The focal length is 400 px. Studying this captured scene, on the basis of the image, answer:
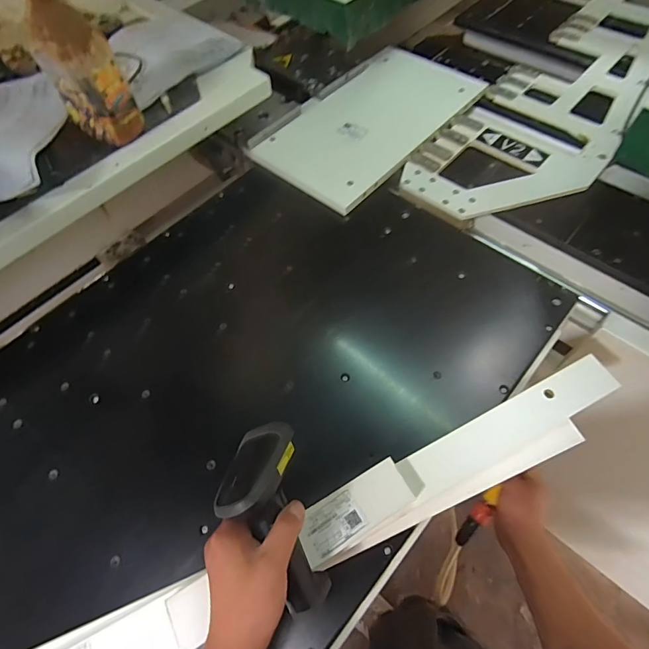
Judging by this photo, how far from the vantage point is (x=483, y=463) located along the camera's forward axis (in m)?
0.46

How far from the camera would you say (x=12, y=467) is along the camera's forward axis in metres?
0.52

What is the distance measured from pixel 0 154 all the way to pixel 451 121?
0.76 meters

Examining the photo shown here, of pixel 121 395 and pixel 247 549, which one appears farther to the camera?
pixel 121 395

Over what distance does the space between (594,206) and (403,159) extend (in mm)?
342

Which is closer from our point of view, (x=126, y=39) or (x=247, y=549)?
(x=247, y=549)

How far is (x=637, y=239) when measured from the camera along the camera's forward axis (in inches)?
26.48

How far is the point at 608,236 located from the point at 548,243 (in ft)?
0.34

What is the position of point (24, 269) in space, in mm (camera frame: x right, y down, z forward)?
(-828, -151, 1116)

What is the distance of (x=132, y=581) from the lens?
45.0cm

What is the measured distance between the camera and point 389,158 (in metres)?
0.77

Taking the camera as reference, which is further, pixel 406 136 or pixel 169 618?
pixel 406 136

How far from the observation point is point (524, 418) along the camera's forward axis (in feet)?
1.60

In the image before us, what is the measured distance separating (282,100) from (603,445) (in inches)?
37.59

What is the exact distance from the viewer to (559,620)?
1.386ft

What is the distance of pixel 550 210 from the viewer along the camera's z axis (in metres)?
0.69

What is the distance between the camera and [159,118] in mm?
652

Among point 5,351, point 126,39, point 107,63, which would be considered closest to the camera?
point 107,63

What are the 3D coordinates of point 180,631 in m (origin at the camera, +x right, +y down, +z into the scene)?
(-0.136, 0.290, 0.382)

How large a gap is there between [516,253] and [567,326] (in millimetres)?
158

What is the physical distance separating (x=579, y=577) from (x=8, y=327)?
71.39 inches

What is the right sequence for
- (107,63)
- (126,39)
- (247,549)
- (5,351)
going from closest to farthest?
1. (247,549)
2. (107,63)
3. (5,351)
4. (126,39)

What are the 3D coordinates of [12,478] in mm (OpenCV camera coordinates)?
(-394, 195, 512)
